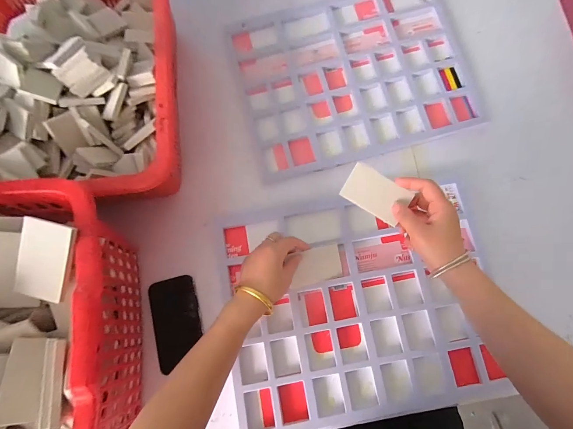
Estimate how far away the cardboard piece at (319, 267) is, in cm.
48.3
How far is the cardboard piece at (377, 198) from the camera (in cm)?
40.5
